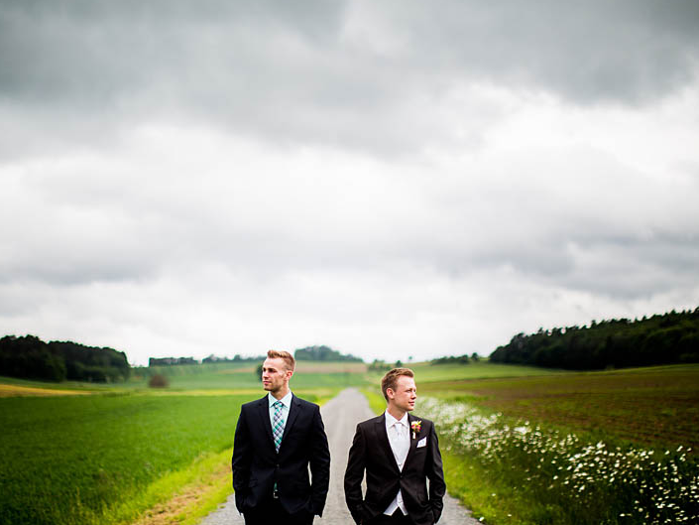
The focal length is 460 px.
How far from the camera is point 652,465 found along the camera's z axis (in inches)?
400

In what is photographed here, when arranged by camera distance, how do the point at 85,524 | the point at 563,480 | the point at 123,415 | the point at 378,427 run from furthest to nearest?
1. the point at 123,415
2. the point at 563,480
3. the point at 85,524
4. the point at 378,427

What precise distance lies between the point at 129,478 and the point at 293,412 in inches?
447

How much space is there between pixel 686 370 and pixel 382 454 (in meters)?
72.6

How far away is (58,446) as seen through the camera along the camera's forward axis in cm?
2031

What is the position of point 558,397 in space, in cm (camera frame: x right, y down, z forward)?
(1915, 1257, 4357)

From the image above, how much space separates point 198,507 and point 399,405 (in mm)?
7780

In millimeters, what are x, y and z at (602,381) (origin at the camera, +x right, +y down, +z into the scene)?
(32418, 15557, 61483)

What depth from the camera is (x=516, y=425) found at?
740 inches

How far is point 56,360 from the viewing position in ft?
231

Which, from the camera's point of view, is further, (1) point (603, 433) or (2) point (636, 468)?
(1) point (603, 433)

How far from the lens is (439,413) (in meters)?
27.1

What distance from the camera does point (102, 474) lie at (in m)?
13.2

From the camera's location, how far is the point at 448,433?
19.6 m

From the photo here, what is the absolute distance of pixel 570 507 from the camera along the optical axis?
29.9 feet

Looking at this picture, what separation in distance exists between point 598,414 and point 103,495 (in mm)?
26864

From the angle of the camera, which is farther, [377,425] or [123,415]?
[123,415]

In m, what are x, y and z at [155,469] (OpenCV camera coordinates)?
(-6.26, 6.69, 14.12)

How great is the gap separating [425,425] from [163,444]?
18.8 m

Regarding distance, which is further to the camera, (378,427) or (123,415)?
(123,415)

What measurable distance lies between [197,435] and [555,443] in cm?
1649

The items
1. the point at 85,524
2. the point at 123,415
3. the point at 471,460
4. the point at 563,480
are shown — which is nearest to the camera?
the point at 85,524

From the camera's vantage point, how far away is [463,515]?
927cm
